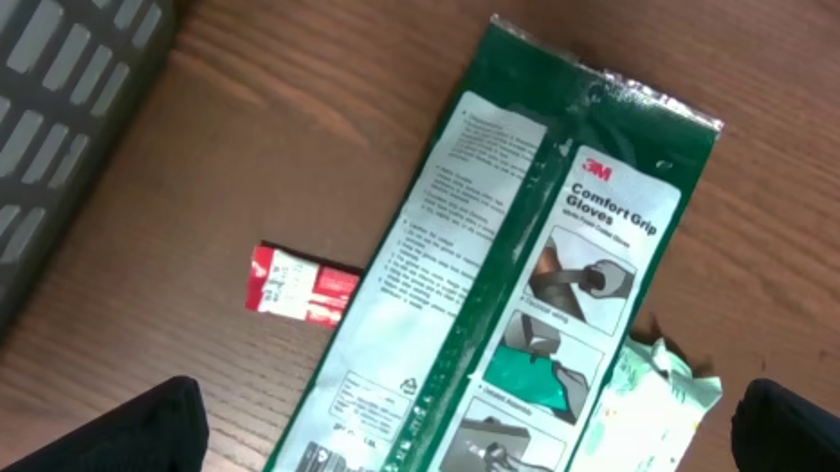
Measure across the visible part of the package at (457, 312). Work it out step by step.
Physical size ~ 13.2 cm
Edge pixels: (366, 271), (607, 381)
Size in the image = sqrt((607 - 366)**2 + (381 - 271)**2) = 265 px
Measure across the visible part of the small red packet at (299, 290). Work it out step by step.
Physical size ~ 3.3 cm
Edge pixels: (293, 317), (309, 256)
Size in the image = sqrt((309 - 293)**2 + (317 - 256)**2) = 63 px
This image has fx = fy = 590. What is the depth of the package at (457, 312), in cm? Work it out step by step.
Distance = focal length * physical size / size in the image = 590 * 13.2 / 265 = 29.4 cm
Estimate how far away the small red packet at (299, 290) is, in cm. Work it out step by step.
Distance = focal length * physical size / size in the image = 590 * 3.3 / 63 = 30.9 cm
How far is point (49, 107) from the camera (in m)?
0.24
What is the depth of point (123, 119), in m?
0.31
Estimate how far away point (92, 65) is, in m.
0.25
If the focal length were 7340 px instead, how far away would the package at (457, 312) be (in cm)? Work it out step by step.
Distance = focal length * physical size / size in the image = 7340 * 13.2 / 265 = 365.6 cm
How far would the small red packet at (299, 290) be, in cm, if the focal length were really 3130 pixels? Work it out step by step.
Distance = focal length * physical size / size in the image = 3130 * 3.3 / 63 = 164.0 cm
